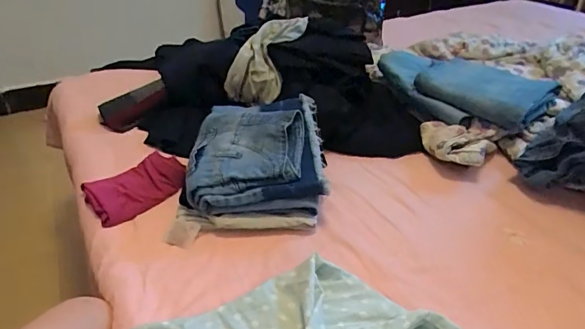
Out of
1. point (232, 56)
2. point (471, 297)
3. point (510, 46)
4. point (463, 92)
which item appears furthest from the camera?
point (510, 46)

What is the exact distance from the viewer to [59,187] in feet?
6.312

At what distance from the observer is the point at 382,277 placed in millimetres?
578

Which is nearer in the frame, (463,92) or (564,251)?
(564,251)

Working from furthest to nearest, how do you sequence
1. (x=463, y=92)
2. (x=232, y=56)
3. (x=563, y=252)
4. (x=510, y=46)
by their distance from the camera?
(x=510, y=46) → (x=232, y=56) → (x=463, y=92) → (x=563, y=252)

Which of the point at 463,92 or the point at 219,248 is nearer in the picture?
the point at 219,248

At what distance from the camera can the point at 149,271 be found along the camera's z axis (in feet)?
1.938

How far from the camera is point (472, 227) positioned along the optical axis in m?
0.650

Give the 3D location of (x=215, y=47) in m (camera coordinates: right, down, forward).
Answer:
(-0.181, -0.277, 1.024)

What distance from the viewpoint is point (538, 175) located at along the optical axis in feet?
2.288

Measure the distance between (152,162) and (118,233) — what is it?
0.155m

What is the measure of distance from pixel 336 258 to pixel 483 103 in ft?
1.404

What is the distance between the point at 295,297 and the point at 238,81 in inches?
21.73

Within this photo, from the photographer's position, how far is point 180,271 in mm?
595

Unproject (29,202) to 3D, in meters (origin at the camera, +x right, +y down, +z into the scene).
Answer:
(-1.182, 0.169, 1.946)

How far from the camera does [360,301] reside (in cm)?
53.6

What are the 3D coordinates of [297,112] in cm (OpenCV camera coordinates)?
(0.9, -8.9, 73.8)

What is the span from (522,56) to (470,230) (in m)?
0.730

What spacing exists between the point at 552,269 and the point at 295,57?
62.7 cm

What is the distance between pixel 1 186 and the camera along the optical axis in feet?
6.263

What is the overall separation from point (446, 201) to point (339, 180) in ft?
0.583

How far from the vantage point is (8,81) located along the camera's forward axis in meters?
1.889

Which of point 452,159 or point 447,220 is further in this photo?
point 452,159
